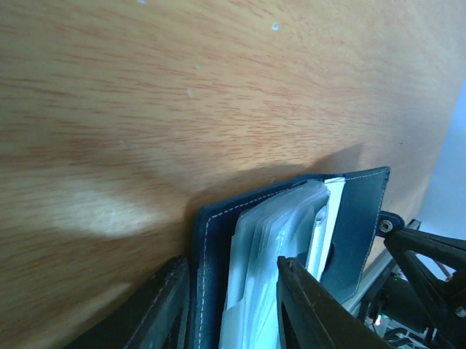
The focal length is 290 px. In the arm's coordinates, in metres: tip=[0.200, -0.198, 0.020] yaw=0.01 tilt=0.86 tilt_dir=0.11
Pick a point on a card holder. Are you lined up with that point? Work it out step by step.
Card holder: pixel (357, 225)
Going straight down, the gripper lands at: (230, 271)
Offset right in the picture: about 0.111 m
Offset up in the picture: about -0.031 m (as if seen from straight overhead; perspective puts the point's pixel above the landing spot)
Picture right, in the arm's axes = (cos(yaw), sin(yaw)) = (cos(0.01), sin(0.01)) = (1.000, 0.010)
Picture up, in the arm's axes = (-sin(yaw), cos(yaw)) = (-0.010, 1.000)
Move = offset right * picture right + offset up * picture up = 0.111 * (1.000, 0.010) + (-0.031) * (-0.010, 1.000) = (0.111, -0.030) m
New position = tip + move = (0.200, -0.198) + (0.111, -0.030) = (0.311, -0.228) m
Distance to move = sqrt(0.111^2 + (-0.030)^2) = 0.115 m
Lined up (within 0.02 m)? 0.115 >= 0.02, so no
